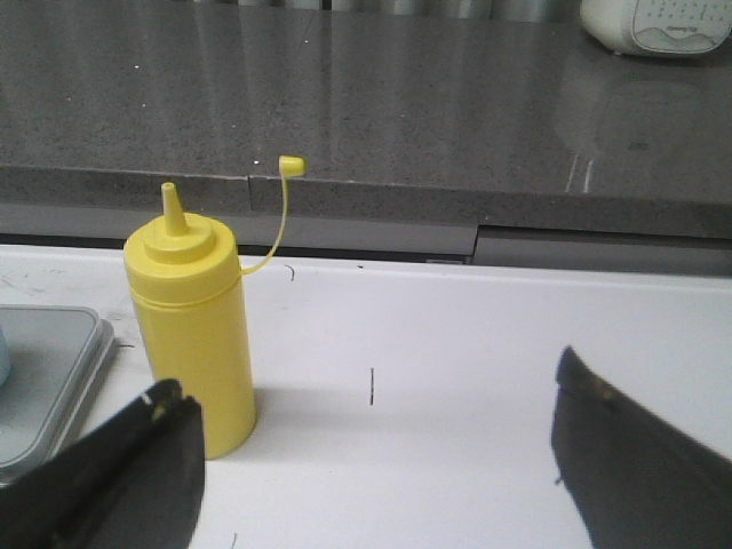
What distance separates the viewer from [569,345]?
0.500 m

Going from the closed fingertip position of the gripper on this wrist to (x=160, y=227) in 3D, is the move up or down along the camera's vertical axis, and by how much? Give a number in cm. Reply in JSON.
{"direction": "up", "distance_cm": 5.1}

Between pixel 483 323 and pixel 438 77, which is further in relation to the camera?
pixel 438 77

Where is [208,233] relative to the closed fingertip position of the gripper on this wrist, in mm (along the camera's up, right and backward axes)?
(47, -88, -194)

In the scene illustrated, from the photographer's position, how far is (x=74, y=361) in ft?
1.342

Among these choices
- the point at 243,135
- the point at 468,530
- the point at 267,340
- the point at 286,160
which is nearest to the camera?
the point at 286,160

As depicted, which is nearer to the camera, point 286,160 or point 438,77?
point 286,160

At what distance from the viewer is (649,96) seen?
2.447 feet

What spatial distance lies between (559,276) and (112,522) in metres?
0.551

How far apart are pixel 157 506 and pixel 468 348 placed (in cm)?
41.8

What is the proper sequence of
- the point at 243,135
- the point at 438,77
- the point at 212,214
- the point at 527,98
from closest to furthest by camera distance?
1. the point at 212,214
2. the point at 243,135
3. the point at 527,98
4. the point at 438,77

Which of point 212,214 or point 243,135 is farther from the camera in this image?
point 243,135

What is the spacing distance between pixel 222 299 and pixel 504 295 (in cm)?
32.0

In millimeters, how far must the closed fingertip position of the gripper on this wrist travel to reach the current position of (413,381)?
352

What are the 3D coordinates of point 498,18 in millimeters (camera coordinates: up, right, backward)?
(447, 250, -1047)

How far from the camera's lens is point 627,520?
8.6 cm

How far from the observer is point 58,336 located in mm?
427

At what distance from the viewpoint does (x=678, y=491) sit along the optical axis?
7.2 centimetres

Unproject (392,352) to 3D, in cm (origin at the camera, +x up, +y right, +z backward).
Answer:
(-7.8, 2.6, -48.3)

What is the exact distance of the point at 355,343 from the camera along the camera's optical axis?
0.490 m

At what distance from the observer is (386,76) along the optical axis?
766mm

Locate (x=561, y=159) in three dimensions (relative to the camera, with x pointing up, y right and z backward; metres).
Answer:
(0.105, 0.205, -0.585)

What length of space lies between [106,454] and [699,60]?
1043 mm

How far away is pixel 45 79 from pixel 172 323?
1.766 ft

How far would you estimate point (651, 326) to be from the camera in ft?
1.724

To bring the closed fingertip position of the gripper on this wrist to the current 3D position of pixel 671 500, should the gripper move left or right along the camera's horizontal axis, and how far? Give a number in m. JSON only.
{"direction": "right", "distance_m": 0.037}

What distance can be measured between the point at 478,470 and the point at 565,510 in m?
0.060
